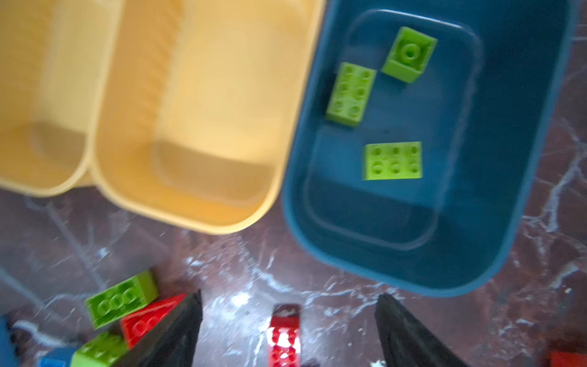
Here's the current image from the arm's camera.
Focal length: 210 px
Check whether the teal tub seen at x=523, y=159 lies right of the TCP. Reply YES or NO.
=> YES.
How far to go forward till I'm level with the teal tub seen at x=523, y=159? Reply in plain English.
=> Looks like 7.4 cm.
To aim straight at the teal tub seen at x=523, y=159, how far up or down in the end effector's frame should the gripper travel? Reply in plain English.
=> It's 3.7 cm up.
